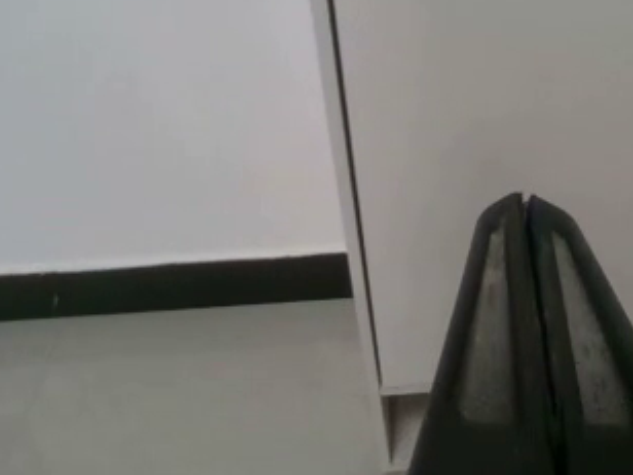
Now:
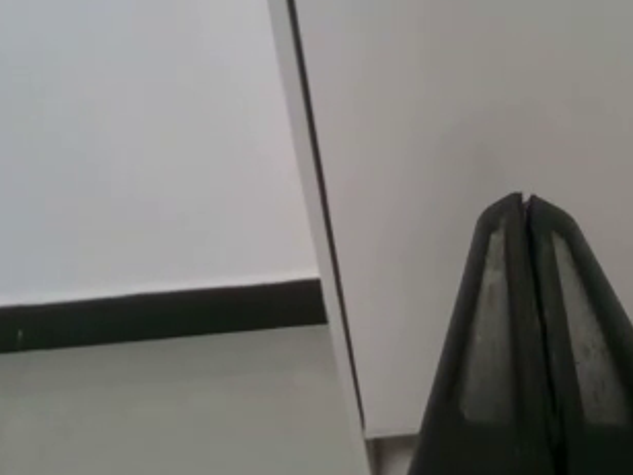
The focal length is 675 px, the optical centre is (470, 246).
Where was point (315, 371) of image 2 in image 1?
[338, 344]
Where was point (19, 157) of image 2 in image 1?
[59, 129]
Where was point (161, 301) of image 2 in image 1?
[187, 272]
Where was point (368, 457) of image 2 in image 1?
[384, 414]
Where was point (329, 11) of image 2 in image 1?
out of view
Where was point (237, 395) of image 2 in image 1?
[258, 363]
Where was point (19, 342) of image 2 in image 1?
[53, 309]
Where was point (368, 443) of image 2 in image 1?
[384, 400]
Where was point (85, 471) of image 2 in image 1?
[114, 430]
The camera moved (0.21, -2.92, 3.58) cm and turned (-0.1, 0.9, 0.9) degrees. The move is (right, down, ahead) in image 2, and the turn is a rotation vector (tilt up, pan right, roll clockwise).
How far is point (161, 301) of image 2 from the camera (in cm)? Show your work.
In image 1: (187, 272)
Lens distortion: small
Corrected for the turn = (187, 272) rotated by (0.1, -0.9, -0.9) degrees = (175, 276)
Parallax in y = 276 − 301 = -25 px
Pixels from centre = 276 − 246 = 30 px
Depth = (focal length × move down − pixels from centre × move ahead) ÷ parallax = (675 × (-2.92) − 30 × 3.58) ÷ (-25) = (-1971 − 107.4) ÷ (-25) = -2078.4 ÷ (-25) = 83.1 cm
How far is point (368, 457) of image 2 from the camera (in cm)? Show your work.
In image 1: (384, 414)
Lens distortion: small
Corrected for the turn = (384, 414) rotated by (0.1, -0.9, -0.9) degrees = (376, 415)
Parallax in y = 415 − 457 = -42 px
Pixels from centre = 415 − 246 = 169 px
Depth = (focal length × move down − pixels from centre × move ahead) ÷ parallax = (675 × (-2.92) − 169 × 3.58) ÷ (-42) = (-1971 − 605.02) ÷ (-42) = -2576.02 ÷ (-42) = 61.3 cm
